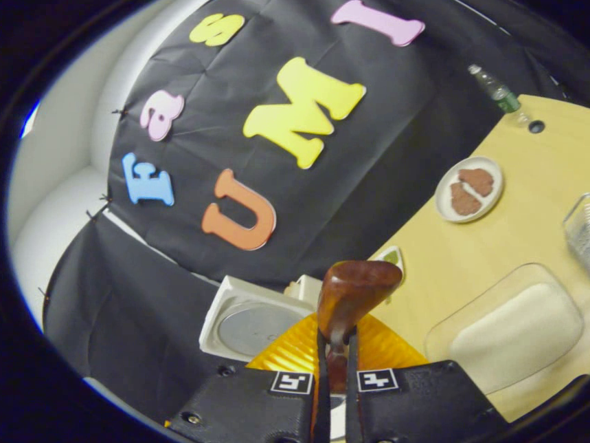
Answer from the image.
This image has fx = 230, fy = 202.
closest between the point at (514,189) and the point at (274,76) - The point at (514,189)
the point at (290,111) camera range - 0.643 meters
depth to the wooden spoon at pixel (349,291) - 0.074 meters
estimated depth of the point at (489,159) - 0.377 meters
farther from lens, the point at (165,323) or the point at (498,255) - The point at (165,323)
depth at the point at (202,202) - 0.847 meters
true distance the point at (274,76) to the wooden spoon at pixel (349,291) - 0.787 meters
